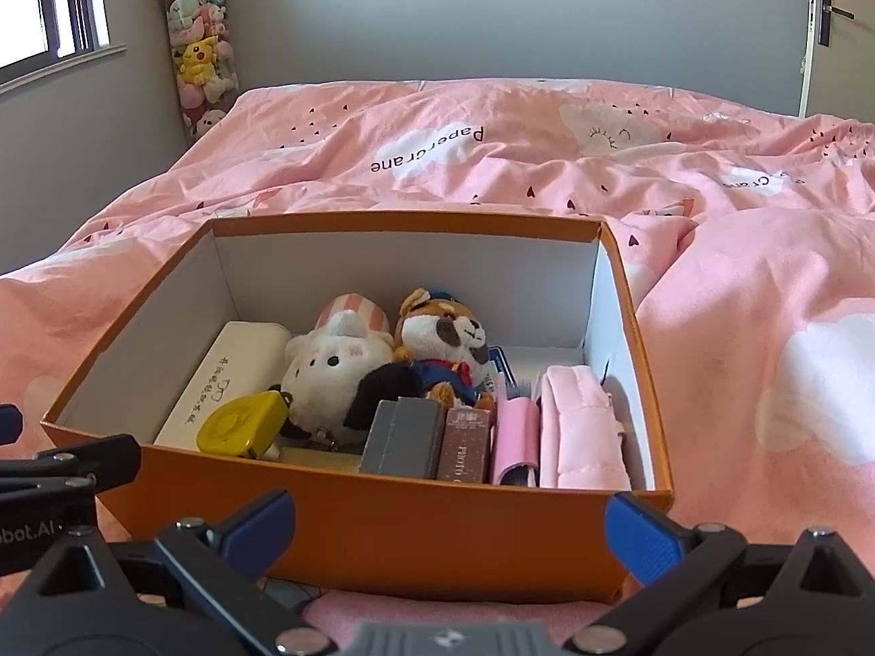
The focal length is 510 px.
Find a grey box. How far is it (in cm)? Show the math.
Pixel: (403, 440)
Edge pixels: (370, 431), (440, 443)
Span in pixels = sqrt((440 - 370)^2 + (443 - 431)^2) = 71 px
True span ≈ 3.6 cm
Depth = focal length * true span / span in pixels = 510 * 3.6 / 71 = 25.9 cm
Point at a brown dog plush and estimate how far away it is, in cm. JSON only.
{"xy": [444, 339], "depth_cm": 32.3}
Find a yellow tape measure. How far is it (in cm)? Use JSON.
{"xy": [238, 427], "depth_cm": 27.4}
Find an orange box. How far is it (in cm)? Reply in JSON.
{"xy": [393, 548], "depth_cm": 21.1}
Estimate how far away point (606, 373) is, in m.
0.299
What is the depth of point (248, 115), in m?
0.959
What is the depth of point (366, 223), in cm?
34.1
